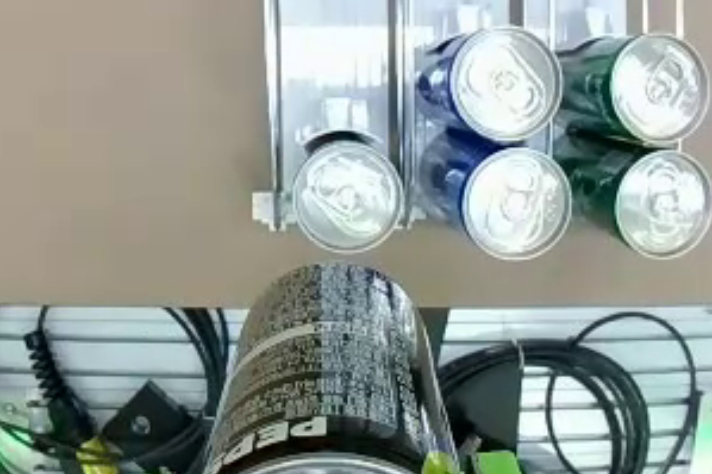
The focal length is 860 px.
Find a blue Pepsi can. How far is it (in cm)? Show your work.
Position in the image: (508, 201)
Edge pixels: (481, 246), (504, 149)
Size in the image = sqrt((504 - 481)^2 + (246 - 149)^2) = 100 px
Actual size ≈ 4.5 cm
Depth = focal length * actual size / size in the image = 860 * 4.5 / 100 = 38.7 cm
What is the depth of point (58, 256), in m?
0.539
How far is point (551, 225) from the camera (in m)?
0.379
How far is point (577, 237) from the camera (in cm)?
52.3
